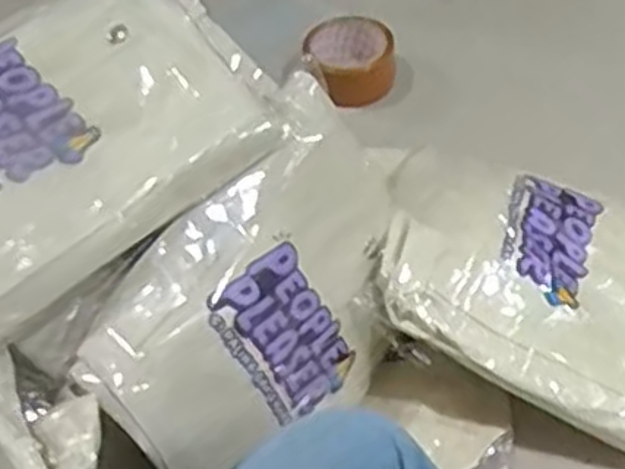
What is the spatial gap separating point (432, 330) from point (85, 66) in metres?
0.29

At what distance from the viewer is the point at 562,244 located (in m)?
0.71

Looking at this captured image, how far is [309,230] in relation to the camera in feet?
1.97

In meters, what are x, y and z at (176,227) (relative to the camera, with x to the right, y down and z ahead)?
(-0.082, -0.005, 0.555)

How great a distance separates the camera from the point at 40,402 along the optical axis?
531 millimetres

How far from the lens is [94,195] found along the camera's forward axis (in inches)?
20.77

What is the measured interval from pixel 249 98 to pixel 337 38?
422 millimetres

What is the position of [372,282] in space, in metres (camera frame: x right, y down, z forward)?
(0.042, 0.033, 0.633)

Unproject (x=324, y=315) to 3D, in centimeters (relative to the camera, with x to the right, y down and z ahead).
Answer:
(0.8, 5.4, 61.7)

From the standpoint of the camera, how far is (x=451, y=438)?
679 mm

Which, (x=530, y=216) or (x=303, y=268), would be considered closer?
(x=303, y=268)

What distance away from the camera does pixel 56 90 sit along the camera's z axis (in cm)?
56.6

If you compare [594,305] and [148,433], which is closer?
[148,433]

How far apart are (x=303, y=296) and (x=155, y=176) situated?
0.429 feet

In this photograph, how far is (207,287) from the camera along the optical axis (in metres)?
0.56

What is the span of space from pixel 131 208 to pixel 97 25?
0.14m

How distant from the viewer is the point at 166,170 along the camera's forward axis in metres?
0.54

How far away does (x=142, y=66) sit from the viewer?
22.84 inches

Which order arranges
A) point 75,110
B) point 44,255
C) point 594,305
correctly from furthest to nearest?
point 594,305
point 75,110
point 44,255

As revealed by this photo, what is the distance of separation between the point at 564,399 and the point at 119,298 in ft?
1.03

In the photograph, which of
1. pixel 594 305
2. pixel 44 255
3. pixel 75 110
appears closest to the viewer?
pixel 44 255

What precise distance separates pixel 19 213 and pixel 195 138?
0.11m

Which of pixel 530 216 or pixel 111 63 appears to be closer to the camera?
pixel 111 63
